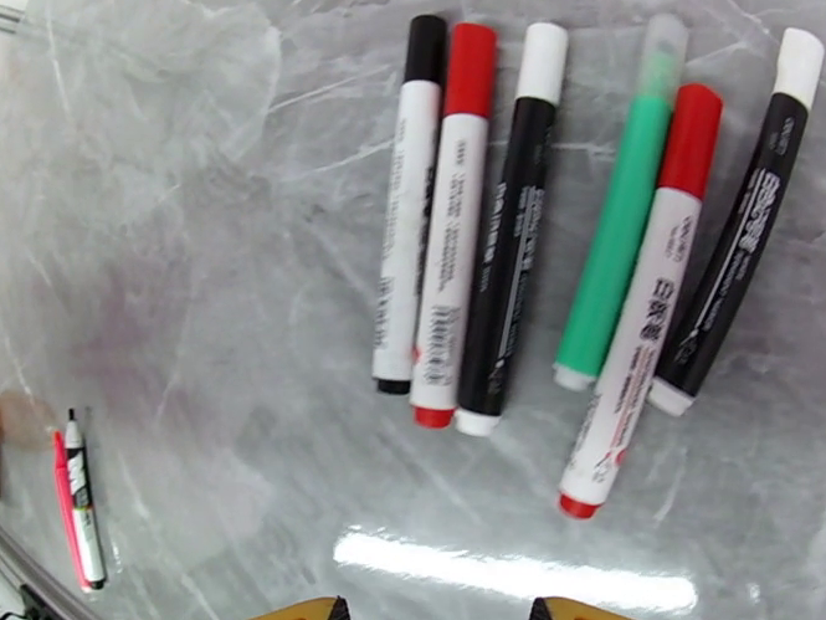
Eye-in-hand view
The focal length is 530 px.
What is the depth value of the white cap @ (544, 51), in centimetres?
15.3 centimetres

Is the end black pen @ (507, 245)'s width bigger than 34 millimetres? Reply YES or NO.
NO

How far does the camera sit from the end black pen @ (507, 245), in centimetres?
16.2 centimetres

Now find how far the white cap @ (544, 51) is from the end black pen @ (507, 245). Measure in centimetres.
7.1 centimetres

